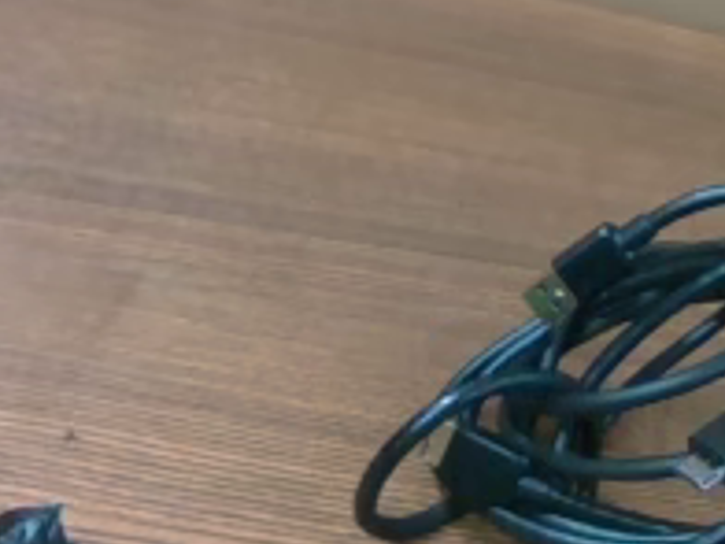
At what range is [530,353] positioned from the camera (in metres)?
0.316

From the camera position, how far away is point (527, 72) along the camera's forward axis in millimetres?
531

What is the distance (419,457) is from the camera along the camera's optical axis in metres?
0.340

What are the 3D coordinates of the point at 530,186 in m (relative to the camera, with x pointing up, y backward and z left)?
(0.032, -0.454, -0.064)

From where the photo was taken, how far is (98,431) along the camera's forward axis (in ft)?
1.102

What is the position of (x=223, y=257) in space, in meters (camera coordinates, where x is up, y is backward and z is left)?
(0.005, -0.398, 0.041)

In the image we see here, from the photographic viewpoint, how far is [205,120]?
45.9 centimetres

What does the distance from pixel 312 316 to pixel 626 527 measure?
12.4cm

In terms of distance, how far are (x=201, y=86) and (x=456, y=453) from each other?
215mm

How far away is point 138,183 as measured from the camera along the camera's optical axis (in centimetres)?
42.2

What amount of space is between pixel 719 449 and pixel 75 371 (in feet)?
0.572

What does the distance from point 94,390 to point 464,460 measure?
0.331 feet

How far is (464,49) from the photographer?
0.537 m

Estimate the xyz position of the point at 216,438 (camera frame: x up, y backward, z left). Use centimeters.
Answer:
(-4.3, -33.7, 3.5)

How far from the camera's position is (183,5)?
525 mm

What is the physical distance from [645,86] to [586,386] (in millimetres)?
252

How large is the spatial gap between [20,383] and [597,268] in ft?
0.500

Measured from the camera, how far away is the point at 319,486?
0.328 meters
